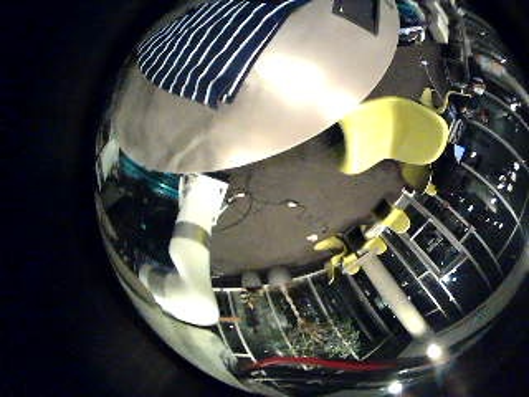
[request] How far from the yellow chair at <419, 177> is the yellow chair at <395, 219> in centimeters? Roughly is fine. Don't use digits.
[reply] one hundred eighty-one centimetres
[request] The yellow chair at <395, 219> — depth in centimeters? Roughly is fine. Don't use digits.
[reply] two hundred thirty-seven centimetres
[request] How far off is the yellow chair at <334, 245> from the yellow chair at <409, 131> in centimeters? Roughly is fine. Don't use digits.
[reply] two hundred forty-three centimetres
